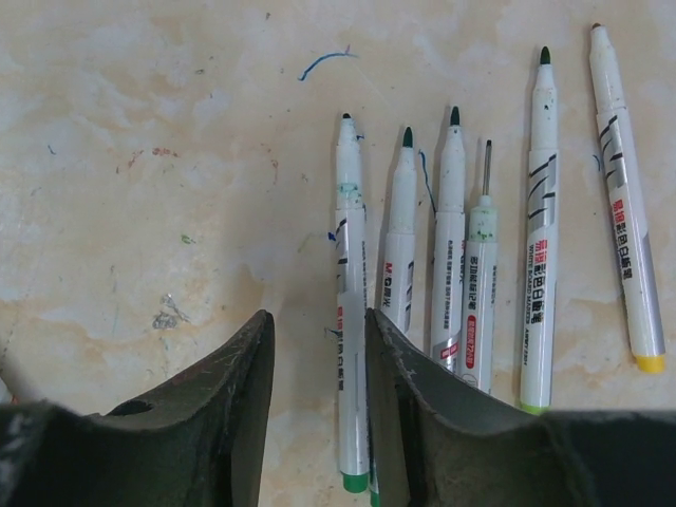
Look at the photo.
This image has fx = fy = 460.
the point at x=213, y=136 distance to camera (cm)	15
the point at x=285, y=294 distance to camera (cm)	16
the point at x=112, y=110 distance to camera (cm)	15
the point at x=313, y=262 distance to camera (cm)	16
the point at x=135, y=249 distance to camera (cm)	15
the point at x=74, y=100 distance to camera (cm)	14
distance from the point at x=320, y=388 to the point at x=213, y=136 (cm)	9
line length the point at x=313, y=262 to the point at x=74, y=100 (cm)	9
